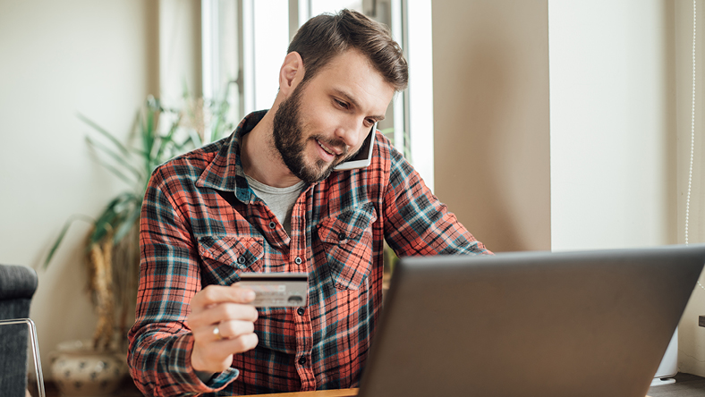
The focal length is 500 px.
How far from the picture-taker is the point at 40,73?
117 inches

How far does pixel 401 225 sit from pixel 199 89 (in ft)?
8.54

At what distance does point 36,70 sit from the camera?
297 cm

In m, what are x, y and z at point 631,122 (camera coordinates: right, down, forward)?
(0.59, -0.16, 1.05)

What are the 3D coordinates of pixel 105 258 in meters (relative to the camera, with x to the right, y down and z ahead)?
(-1.46, 0.36, 2.93)

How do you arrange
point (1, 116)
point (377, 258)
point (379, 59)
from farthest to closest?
point (1, 116)
point (377, 258)
point (379, 59)

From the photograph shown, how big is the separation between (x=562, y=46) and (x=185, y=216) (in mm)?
845

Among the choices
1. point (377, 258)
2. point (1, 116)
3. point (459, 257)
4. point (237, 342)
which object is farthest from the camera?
point (1, 116)

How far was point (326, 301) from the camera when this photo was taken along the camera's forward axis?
1.10 metres

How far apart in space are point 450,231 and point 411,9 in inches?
44.3

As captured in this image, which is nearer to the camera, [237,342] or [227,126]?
[237,342]

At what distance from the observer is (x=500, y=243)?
1.15 meters

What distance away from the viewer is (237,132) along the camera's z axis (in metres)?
1.20

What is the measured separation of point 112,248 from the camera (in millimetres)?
2957

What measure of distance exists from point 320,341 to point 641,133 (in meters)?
0.82

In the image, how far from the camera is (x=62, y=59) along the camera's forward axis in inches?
119

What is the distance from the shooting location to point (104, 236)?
297 centimetres

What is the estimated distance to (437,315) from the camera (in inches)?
18.7

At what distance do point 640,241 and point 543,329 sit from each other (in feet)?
2.28

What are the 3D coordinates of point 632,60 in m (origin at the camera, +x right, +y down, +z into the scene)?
(0.59, -0.29, 1.05)

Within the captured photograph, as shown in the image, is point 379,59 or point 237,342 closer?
point 237,342

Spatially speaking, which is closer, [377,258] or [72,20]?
[377,258]

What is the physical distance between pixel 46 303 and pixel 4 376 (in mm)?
2364
